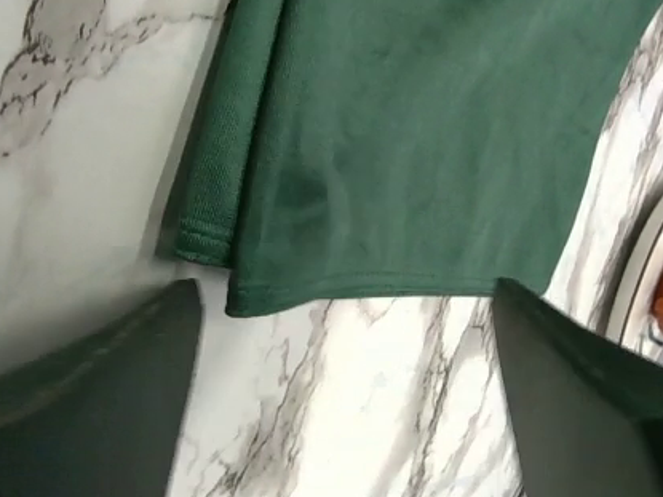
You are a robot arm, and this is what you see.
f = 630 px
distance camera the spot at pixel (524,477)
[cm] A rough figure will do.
Estimated at 12 centimetres.
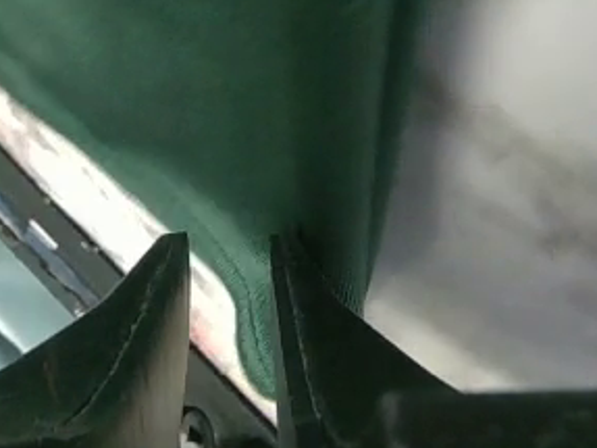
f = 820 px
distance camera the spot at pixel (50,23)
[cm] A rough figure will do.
Estimated at 16 centimetres.
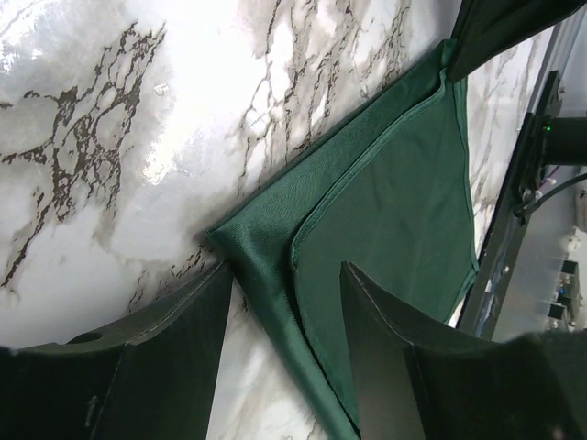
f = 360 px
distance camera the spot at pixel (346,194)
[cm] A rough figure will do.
Estimated at 20 centimetres.
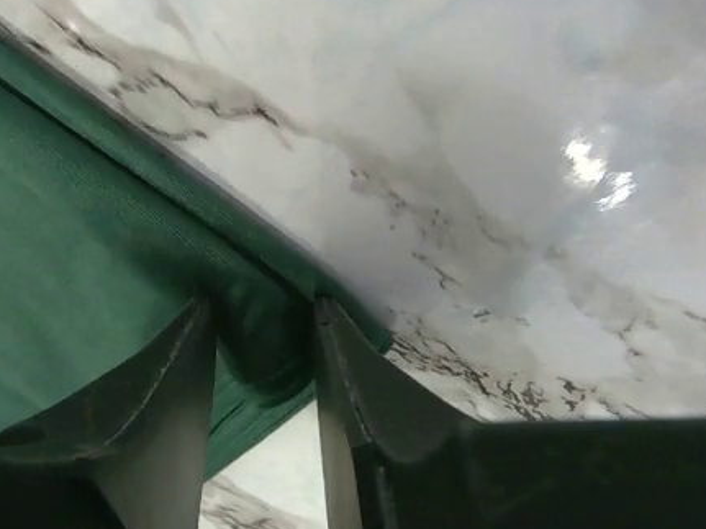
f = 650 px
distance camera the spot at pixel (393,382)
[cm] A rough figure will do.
Estimated at 10 centimetres.
